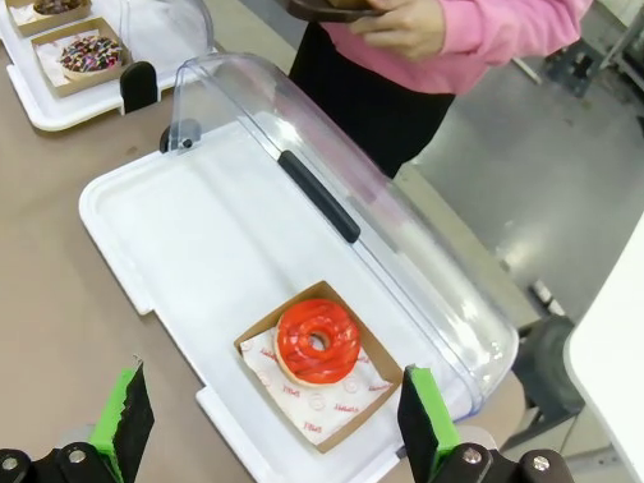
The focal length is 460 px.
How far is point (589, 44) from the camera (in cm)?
254.2
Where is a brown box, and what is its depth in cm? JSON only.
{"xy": [382, 360], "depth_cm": 48.4}
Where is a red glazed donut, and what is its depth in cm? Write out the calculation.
Pixel: (308, 364)
Edges: (317, 299), (317, 385)
Size in the image = 385 - 299 = 86 px
Real size ~ 9.1 cm
Distance = focal length * real size / size in the image = 460 * 9.1 / 86 = 48.7 cm
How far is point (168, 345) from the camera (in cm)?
47.6
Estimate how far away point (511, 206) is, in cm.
203.7
